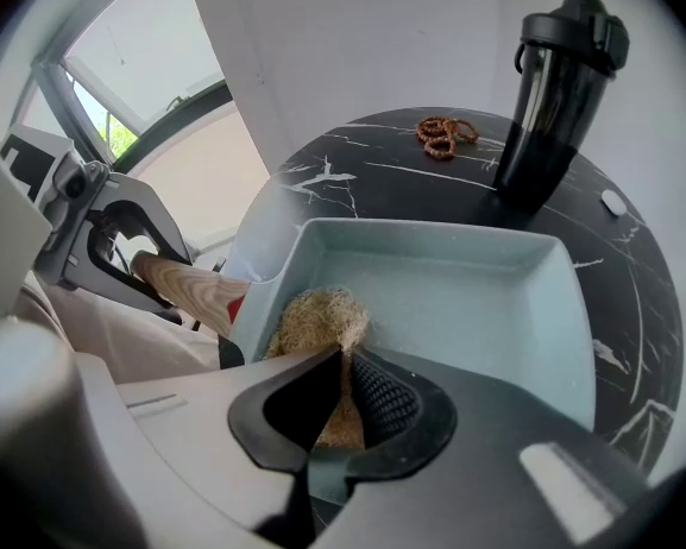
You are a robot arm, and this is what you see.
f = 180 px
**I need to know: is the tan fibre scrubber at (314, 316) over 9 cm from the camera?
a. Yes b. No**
a.

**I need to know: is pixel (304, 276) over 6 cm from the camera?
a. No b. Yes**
b.

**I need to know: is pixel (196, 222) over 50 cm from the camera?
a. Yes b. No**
a.

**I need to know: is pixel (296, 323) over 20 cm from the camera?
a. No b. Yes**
a.

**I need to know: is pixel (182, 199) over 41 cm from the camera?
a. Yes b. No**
a.

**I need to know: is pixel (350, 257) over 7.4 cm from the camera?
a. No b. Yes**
b.

